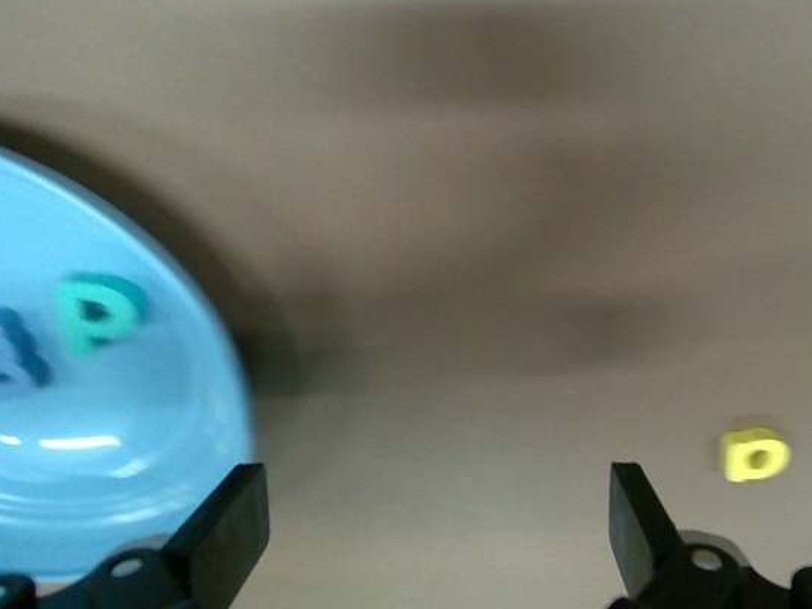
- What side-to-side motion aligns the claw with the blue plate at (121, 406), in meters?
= left 0.129
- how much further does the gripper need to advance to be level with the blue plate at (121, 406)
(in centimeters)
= 6.1
